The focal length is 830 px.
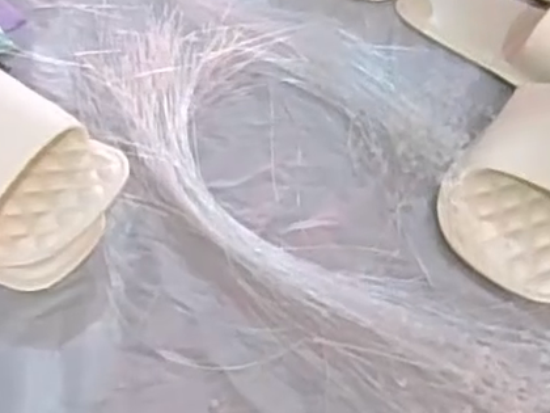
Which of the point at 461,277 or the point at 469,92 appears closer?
the point at 461,277

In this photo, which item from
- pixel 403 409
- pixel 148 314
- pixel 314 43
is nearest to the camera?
pixel 403 409

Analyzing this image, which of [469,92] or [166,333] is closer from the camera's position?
[166,333]

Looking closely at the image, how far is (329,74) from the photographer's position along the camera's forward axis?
60.1 cm

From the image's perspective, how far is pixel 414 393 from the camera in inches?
16.80

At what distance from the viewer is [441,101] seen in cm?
58.5

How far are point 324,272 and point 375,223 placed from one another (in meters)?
0.055

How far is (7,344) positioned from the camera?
17.84 inches

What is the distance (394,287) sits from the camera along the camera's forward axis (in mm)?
475

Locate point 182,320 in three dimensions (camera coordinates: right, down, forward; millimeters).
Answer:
(-51, 63, 464)

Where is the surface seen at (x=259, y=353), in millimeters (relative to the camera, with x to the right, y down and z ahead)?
(-8, 79, 449)

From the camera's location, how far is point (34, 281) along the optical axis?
47.6cm

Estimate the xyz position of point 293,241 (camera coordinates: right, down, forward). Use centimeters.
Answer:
(1.2, 2.1, 50.3)

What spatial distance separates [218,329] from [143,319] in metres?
0.043

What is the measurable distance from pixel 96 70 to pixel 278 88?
0.133 m

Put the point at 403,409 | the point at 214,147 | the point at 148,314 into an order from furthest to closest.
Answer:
the point at 214,147
the point at 148,314
the point at 403,409

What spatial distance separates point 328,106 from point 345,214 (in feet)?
0.320

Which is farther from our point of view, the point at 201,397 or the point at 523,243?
the point at 523,243

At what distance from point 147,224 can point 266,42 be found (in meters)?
0.187

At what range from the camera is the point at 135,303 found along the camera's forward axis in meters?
0.472

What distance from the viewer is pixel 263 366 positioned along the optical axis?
0.444 meters

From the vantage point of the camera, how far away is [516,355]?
44.1 centimetres

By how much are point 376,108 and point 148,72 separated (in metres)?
0.164
